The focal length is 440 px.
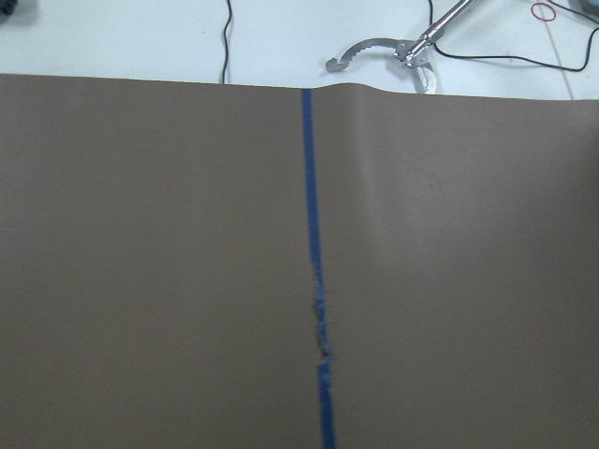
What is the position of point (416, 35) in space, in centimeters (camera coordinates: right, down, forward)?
(19.3, -31.9, 72.2)

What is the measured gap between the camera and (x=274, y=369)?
1.191 feet

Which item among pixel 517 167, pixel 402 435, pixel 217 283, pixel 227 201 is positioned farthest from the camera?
pixel 517 167

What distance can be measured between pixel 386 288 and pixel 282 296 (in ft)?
0.309

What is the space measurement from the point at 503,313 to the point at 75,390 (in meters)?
0.372

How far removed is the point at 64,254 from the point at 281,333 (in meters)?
0.213

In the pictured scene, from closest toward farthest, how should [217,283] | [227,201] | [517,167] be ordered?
[217,283] → [227,201] → [517,167]

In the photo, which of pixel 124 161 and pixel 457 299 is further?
pixel 124 161

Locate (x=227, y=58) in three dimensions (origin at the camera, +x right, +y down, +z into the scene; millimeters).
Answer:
(-114, -267, 690)

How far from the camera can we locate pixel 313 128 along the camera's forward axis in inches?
18.28

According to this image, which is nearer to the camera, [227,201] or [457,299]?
[457,299]

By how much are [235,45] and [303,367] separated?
0.541 m

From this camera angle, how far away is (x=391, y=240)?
41.0cm

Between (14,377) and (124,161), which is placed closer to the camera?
(14,377)

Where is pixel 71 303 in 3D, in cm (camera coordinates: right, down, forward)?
(-20.1, 6.7, 38.2)

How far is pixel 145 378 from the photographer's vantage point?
1.178ft

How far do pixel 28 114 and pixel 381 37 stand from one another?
0.496m

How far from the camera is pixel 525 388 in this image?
1.199ft

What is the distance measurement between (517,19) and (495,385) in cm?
62.6

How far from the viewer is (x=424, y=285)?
1.299ft

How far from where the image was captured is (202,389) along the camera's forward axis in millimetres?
356

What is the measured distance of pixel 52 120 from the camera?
0.462m

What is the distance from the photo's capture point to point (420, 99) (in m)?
0.478
